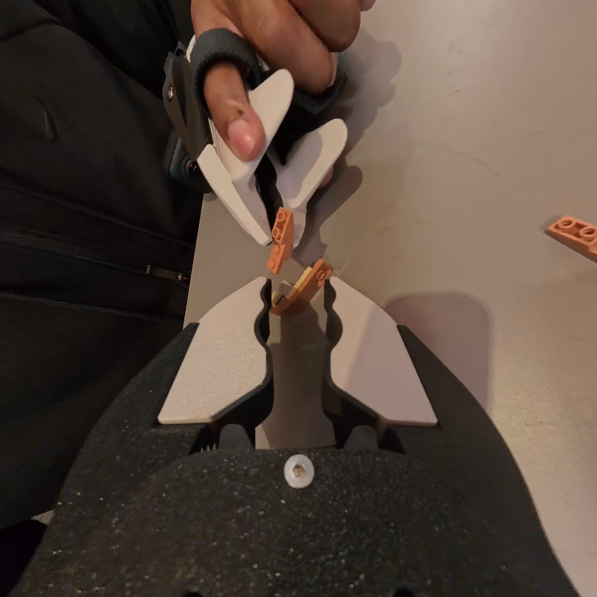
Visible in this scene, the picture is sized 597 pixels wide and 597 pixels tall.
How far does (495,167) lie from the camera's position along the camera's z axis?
12.9 centimetres

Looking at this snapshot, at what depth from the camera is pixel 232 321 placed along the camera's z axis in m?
0.094

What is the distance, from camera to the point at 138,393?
68 mm

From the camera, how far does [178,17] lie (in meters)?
0.243

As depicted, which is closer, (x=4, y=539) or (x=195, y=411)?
(x=195, y=411)

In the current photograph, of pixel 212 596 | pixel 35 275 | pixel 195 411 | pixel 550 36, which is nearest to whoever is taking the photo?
pixel 212 596

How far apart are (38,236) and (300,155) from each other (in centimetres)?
19.0

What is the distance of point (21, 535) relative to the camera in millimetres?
192

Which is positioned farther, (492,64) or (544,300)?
(492,64)

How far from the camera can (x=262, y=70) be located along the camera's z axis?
4.92 inches

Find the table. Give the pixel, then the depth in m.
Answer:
[452, 161], 0.142 m

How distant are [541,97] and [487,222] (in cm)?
7.0

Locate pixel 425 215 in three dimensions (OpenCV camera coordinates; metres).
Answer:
(0.072, -0.047, 0.142)

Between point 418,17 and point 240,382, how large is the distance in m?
0.268

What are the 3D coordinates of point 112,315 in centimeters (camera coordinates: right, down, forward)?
(-15.3, 1.4, 20.5)

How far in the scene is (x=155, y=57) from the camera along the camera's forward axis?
266 millimetres

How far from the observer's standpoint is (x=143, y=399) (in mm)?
66

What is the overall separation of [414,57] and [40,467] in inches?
15.28
